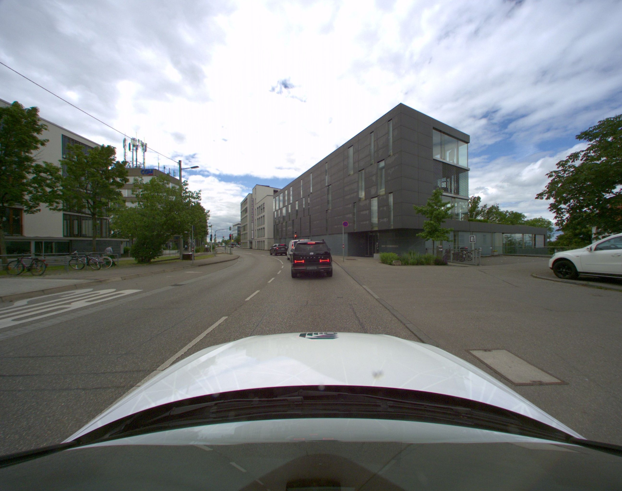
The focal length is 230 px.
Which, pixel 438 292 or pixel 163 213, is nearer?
pixel 438 292

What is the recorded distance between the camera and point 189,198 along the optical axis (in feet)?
62.6

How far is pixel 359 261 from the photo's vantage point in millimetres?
18491

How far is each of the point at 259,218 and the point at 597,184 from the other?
68.2 m

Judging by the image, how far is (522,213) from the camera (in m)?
67.1

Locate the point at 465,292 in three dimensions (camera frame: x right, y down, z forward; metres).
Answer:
(4.45, 1.41, 6.90)

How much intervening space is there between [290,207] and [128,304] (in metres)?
39.0

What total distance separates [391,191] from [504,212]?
74.9 m

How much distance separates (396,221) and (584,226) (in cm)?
1070

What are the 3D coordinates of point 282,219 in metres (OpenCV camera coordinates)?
(-7.00, -5.23, 49.53)

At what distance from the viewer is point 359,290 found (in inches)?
296

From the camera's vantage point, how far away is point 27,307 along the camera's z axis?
6.12m

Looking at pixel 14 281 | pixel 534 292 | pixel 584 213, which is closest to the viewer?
pixel 534 292

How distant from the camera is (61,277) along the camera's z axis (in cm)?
1038

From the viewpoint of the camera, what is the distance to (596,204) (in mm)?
10524

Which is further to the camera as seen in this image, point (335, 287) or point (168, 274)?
point (168, 274)

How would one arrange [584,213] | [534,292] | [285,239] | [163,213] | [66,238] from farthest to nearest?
[285,239] → [66,238] → [163,213] → [584,213] → [534,292]

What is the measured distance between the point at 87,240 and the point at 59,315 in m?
27.1

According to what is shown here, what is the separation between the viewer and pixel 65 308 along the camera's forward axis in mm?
6111

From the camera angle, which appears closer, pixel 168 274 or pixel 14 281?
pixel 14 281

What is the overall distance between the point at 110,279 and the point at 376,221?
19.8m

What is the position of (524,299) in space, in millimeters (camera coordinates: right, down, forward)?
(5312, 1387, 5913)

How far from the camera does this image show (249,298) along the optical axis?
21.9 feet
